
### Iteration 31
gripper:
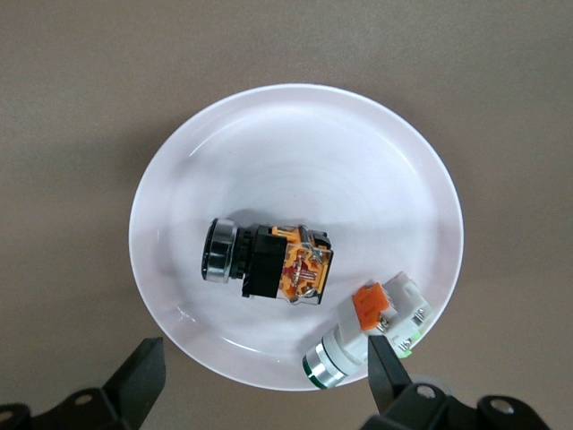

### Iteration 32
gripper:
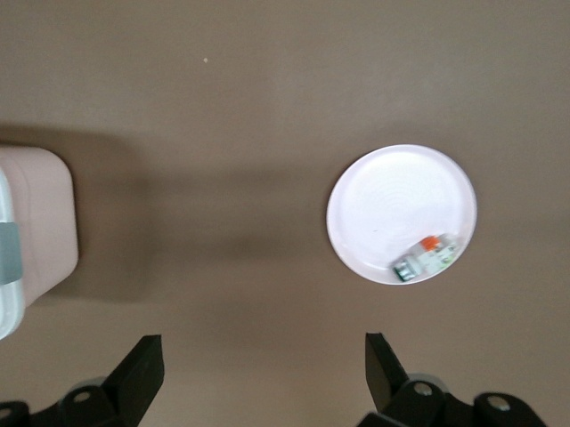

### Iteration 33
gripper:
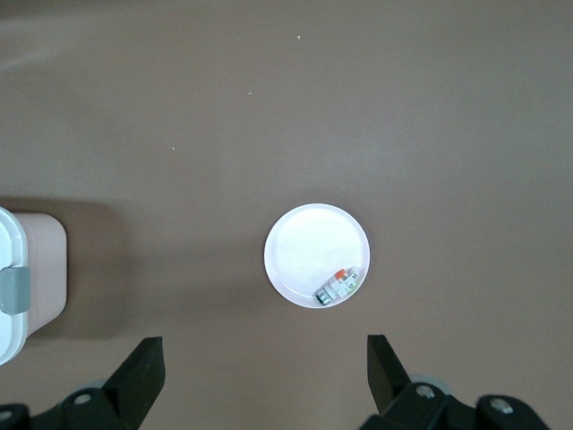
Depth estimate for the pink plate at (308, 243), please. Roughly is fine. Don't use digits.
Sixty-two centimetres.

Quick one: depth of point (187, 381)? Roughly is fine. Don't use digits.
Sixty-four centimetres.

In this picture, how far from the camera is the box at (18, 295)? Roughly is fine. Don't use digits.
Forty-eight centimetres.

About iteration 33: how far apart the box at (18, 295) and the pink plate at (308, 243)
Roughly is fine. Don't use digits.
Forty-four centimetres.

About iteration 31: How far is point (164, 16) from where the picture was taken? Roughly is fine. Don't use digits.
Seventeen centimetres.

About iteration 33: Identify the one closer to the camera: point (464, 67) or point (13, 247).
Point (13, 247).

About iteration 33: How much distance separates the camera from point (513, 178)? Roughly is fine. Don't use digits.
Sixty centimetres.

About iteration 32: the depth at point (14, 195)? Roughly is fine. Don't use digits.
Thirty-seven centimetres.

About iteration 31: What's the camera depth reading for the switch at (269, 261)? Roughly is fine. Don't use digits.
Eighteen centimetres.

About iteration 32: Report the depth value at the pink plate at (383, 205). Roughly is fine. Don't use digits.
Forty-five centimetres.

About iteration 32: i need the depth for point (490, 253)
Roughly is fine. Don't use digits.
Forty-five centimetres.

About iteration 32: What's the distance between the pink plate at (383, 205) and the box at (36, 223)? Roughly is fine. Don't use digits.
Forty-three centimetres.

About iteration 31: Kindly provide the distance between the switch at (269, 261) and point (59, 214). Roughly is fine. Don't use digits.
Thirteen centimetres.

